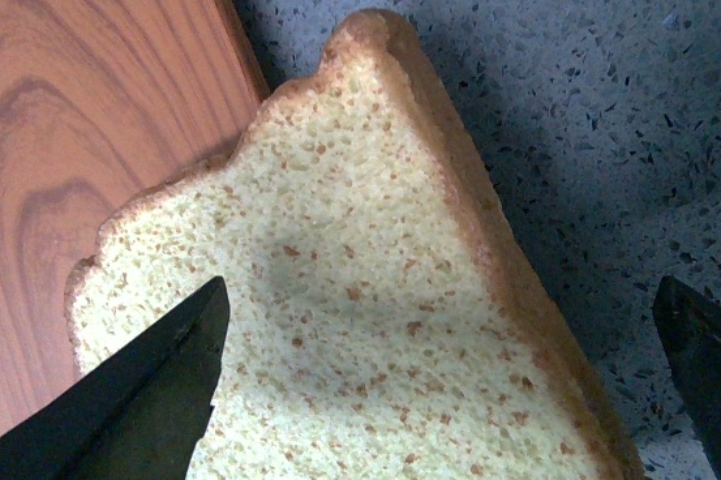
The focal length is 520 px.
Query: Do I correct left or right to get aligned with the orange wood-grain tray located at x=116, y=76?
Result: left
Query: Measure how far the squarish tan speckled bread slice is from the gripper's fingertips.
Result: around 0.5 in
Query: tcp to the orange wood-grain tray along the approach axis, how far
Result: around 2.6 in
